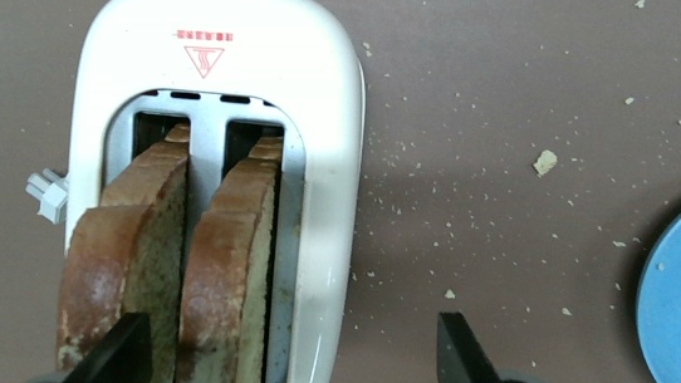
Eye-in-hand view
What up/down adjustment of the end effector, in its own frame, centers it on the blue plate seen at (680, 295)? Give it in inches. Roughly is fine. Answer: Go 3 in down.
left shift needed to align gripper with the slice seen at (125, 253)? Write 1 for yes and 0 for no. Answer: 1
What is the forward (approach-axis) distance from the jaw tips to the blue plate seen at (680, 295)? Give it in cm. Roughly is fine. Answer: That'd be 19 cm.
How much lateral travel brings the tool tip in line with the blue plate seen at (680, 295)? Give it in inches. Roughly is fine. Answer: 11 in to the right, more or less.
